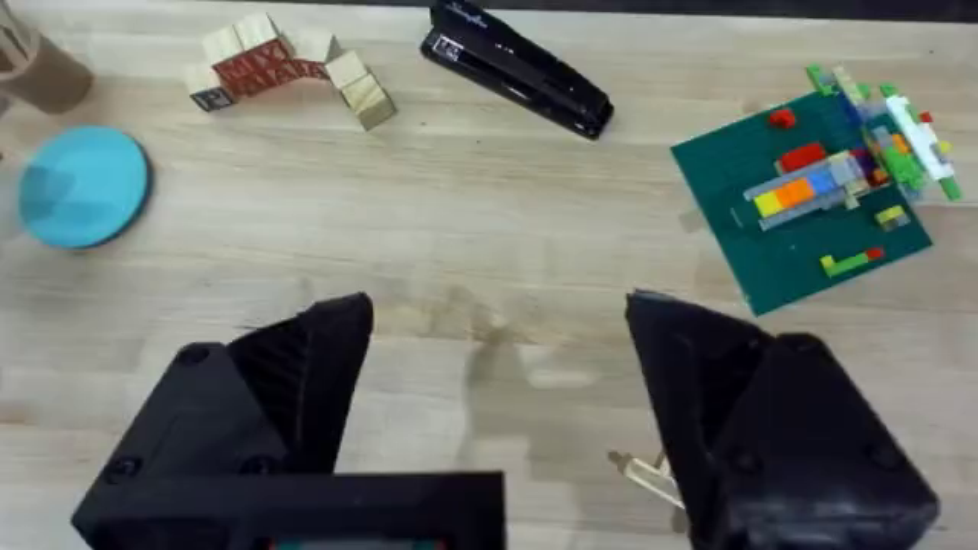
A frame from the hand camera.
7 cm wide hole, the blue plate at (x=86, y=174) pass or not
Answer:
Nope
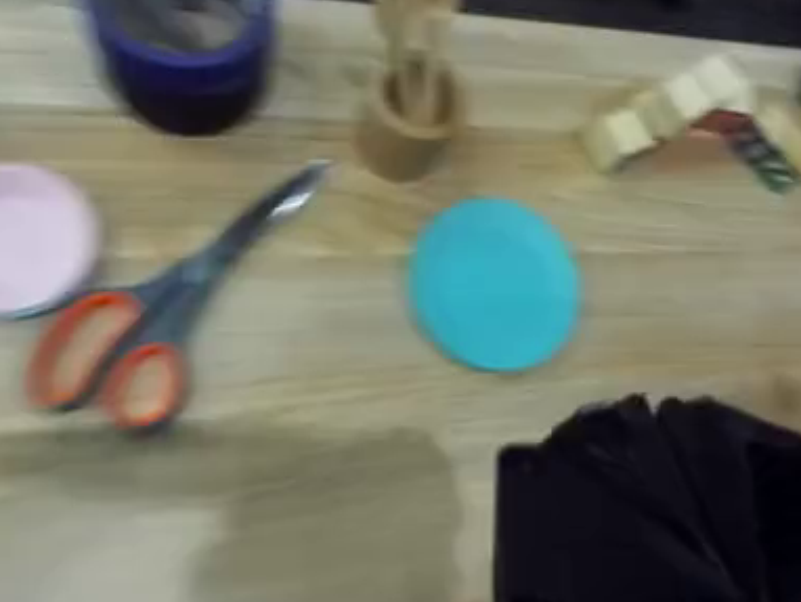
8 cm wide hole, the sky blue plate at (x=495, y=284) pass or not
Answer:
Nope
